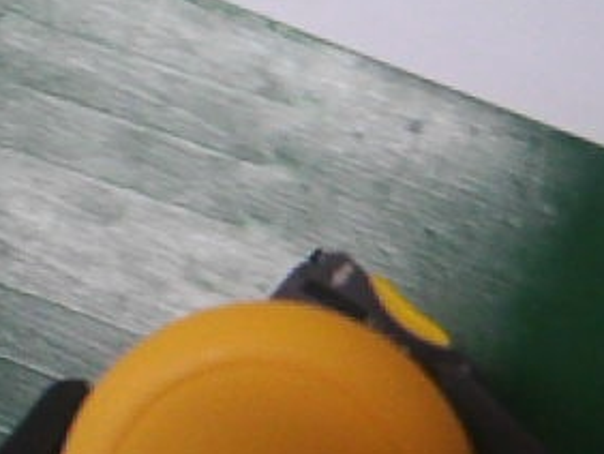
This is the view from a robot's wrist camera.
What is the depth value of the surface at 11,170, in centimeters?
23.3

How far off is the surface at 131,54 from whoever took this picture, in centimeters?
23.5

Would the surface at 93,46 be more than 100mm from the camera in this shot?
yes

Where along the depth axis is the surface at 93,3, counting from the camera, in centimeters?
23.7

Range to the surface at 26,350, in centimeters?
22.8

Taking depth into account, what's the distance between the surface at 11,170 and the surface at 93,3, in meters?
0.042

